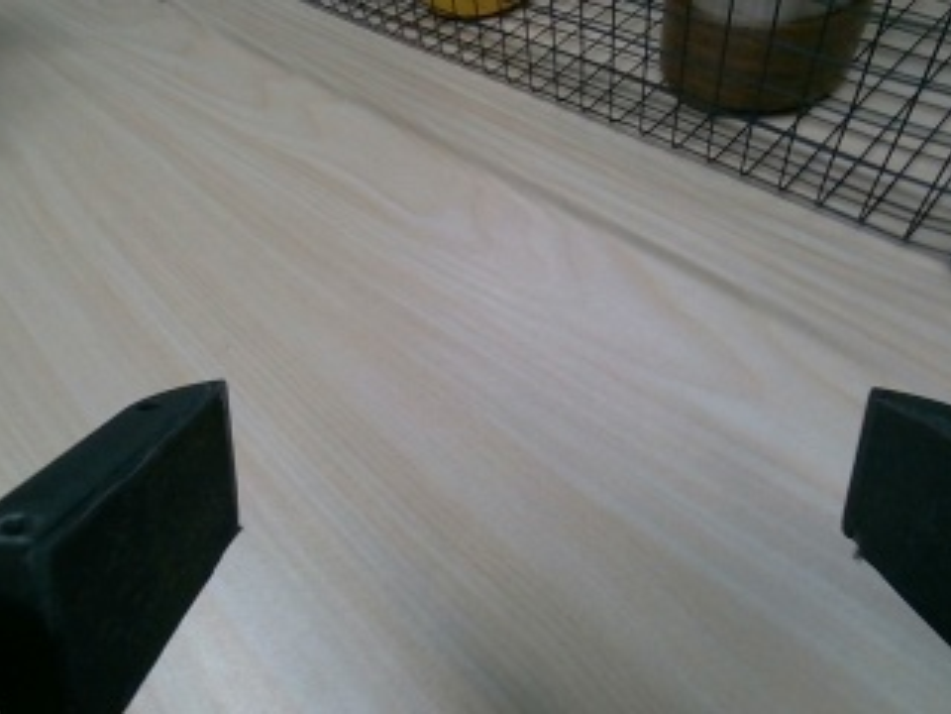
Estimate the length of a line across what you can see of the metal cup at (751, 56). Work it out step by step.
Actual size: about 6.3 cm
Endpoints: (661, 56), (851, 56)
Size in the image = 851 - 661 = 190 px
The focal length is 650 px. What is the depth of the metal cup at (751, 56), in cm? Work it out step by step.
Distance from the camera = focal length * actual size / size in the image = 650 * 6.3 / 190 = 21.6 cm
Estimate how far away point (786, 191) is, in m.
0.21
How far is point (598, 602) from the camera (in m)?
0.15
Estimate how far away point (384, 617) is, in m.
0.15
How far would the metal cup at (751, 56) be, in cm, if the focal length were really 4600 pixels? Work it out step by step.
Distance from the camera = focal length * actual size / size in the image = 4600 * 6.3 / 190 = 152.5 cm
